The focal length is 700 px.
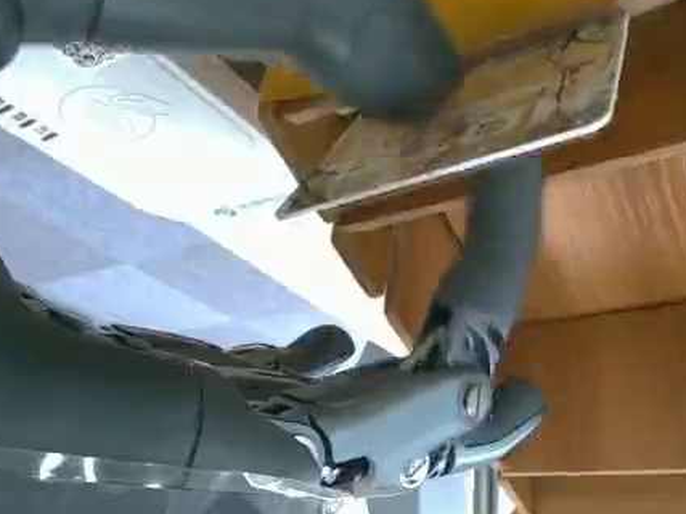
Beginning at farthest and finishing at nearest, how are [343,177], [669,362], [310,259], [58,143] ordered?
1. [310,259]
2. [58,143]
3. [669,362]
4. [343,177]

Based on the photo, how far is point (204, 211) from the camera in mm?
289

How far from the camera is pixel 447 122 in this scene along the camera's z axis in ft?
0.356

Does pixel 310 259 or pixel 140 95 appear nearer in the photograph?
pixel 140 95

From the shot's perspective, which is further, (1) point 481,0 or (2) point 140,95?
(2) point 140,95

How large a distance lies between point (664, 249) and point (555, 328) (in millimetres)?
49

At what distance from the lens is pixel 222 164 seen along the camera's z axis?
252 mm

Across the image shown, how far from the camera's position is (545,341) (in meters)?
0.232

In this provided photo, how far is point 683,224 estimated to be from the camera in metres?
0.191

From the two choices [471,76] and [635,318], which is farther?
[635,318]

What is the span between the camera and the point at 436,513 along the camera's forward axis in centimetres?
141.0

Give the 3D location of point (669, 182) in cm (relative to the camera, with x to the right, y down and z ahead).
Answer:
(9.1, -2.1, 18.3)

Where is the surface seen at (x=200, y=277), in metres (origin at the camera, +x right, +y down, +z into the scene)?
(-0.492, 0.066, 2.528)

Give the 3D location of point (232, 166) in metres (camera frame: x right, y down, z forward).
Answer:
(-0.038, -0.033, 0.251)

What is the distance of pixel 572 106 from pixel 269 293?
8.257ft

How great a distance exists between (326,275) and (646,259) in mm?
214

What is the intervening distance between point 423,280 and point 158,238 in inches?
85.53

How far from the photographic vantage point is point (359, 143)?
0.396ft

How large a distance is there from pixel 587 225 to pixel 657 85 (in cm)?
7.2

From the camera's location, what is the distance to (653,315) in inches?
8.41

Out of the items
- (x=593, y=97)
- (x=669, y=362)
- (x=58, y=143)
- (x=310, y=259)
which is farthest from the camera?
(x=310, y=259)

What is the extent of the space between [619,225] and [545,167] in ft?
0.224

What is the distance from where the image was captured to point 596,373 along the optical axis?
0.216 meters
